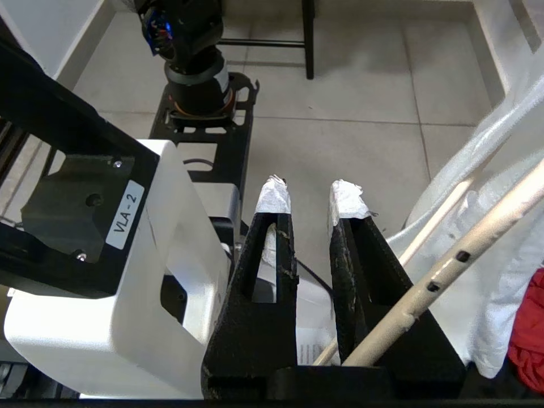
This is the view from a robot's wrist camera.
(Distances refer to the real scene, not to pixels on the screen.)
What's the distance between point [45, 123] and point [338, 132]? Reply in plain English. Close to 3.6 feet.
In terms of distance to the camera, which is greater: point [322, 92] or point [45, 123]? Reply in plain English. I'd go with point [322, 92].
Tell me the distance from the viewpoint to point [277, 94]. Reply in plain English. 4.3 feet from the camera.
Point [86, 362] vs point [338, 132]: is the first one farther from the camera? No
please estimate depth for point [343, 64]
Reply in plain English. Roughly 4.6 feet from the viewpoint.
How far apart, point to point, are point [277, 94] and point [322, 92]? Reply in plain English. Around 0.5 feet, point to point.
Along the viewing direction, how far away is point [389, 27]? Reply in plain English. Approximately 5.0 feet.
